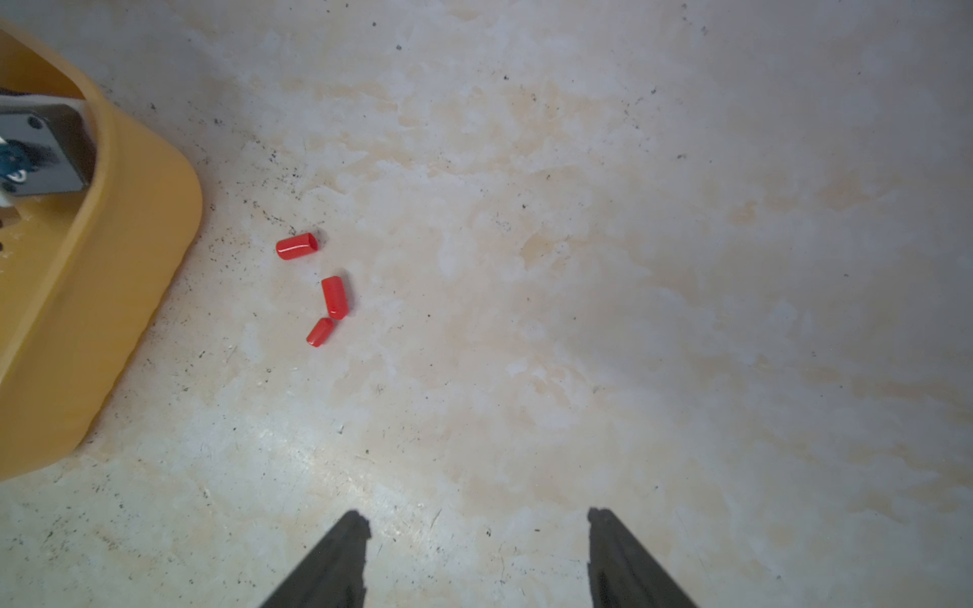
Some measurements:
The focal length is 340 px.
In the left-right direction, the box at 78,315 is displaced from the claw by 20.5 centimeters left.
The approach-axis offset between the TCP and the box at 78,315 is 9.1 centimeters.
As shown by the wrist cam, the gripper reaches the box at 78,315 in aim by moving up.
